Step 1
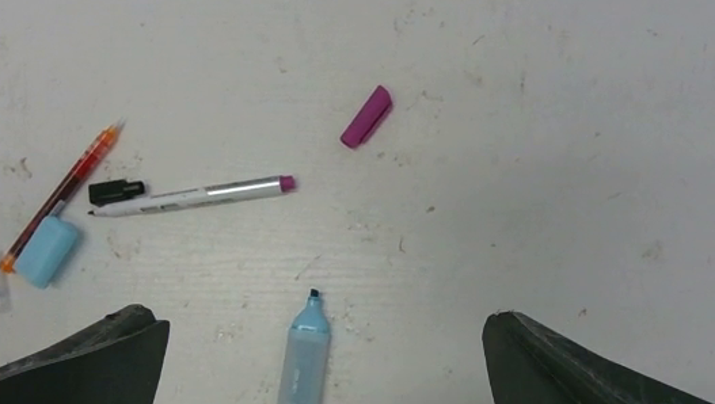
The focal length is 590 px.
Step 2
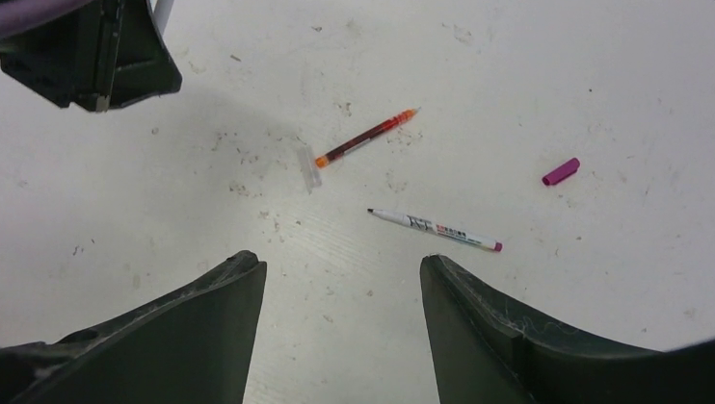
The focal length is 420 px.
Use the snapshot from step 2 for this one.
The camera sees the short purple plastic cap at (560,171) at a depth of 0.432 m.
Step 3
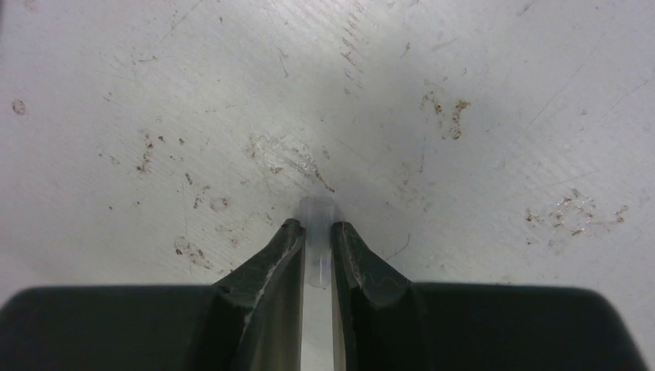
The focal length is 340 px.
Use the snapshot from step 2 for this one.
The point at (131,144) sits 0.396 m from the camera.
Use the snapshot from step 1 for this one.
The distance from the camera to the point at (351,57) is 0.388 m.
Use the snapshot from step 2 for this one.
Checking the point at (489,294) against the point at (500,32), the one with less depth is the point at (489,294).
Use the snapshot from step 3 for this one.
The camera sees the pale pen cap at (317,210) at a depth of 0.148 m.
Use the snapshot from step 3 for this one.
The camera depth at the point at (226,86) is 0.136 m.
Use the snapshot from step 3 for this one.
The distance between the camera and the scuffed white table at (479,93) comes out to 0.126 m.
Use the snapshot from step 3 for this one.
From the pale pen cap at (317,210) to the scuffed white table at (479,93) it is 0.080 m.
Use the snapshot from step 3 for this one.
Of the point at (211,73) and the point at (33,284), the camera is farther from the point at (33,284).
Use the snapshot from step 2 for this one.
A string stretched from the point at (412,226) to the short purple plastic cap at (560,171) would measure 0.167 m.
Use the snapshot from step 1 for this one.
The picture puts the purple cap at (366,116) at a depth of 0.370 m.
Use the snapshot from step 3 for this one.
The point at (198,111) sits 0.141 m from the camera.
